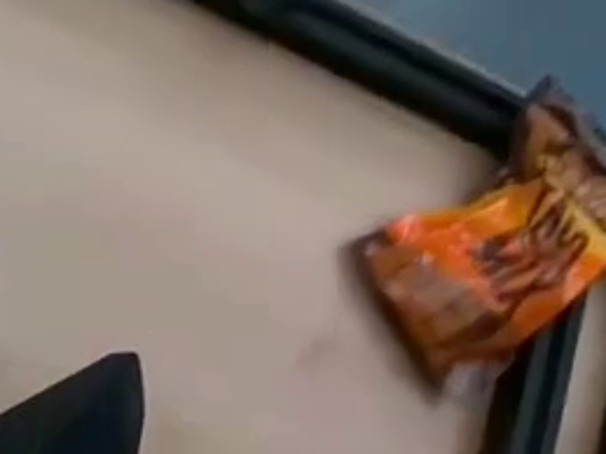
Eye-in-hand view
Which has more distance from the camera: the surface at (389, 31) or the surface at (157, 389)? the surface at (389, 31)
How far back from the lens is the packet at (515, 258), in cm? roughly 29.4cm
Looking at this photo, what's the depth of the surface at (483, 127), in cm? roughly 32.7cm
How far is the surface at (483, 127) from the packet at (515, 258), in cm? roughly 6.4cm
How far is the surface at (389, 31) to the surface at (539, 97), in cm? roughly 7.2cm
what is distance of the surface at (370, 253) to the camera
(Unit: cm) roughly 30.0cm
